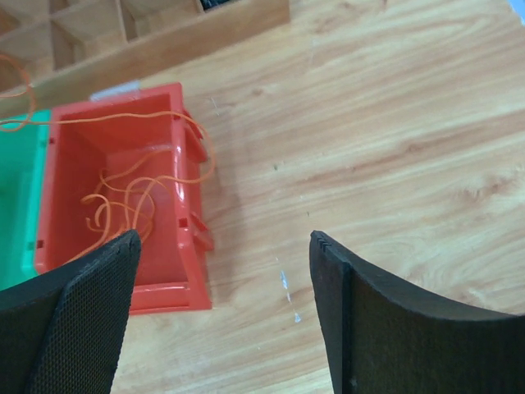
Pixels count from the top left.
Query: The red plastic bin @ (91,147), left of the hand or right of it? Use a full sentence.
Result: Compared with the jaws, the red plastic bin @ (91,147) is off to the left.
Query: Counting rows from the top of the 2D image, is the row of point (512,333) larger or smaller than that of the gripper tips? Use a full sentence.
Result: The row number is larger for point (512,333).
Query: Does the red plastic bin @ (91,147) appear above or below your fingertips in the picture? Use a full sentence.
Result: The red plastic bin @ (91,147) appears above the fingertips in the picture.
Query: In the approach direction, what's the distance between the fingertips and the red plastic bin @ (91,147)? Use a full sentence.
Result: The forward offset of the red plastic bin @ (91,147) from the gripper's fingertips along the tool axis is 17.5 cm.
